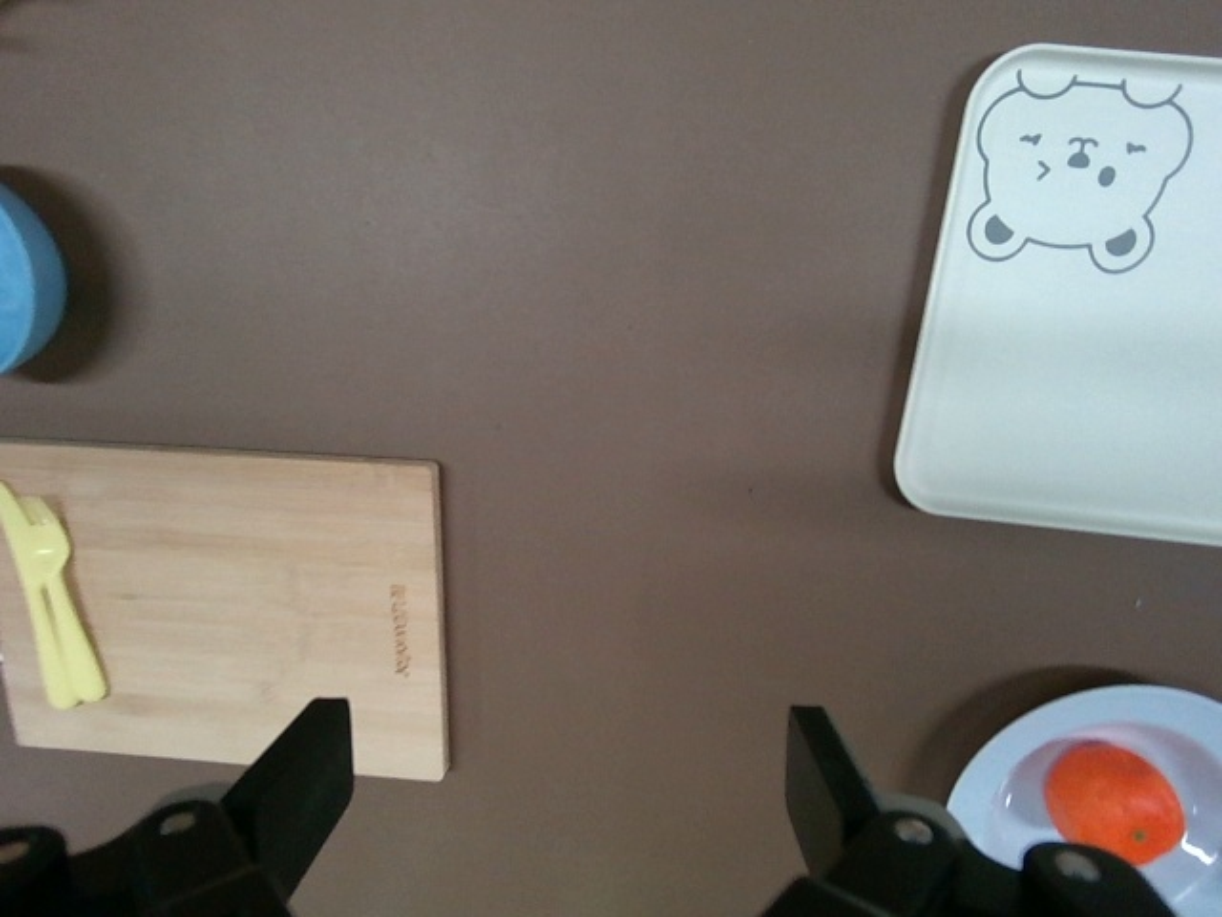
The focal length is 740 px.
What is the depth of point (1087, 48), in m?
0.396
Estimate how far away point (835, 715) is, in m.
0.517
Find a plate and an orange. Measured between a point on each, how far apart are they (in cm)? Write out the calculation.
Plate: pixel (1062, 409), depth: about 44.9 cm
Orange: pixel (1110, 801), depth: about 47.5 cm
Offset in the image plane: about 25.6 cm
Depth offset = 47.5 - 44.9 = 2.6 cm
Straight-line distance = sqrt(offset in the image plane^2 + depth offset^2) = sqrt(25.6^2 + 2.6^2) = 25.7 cm
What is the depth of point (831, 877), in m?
0.092
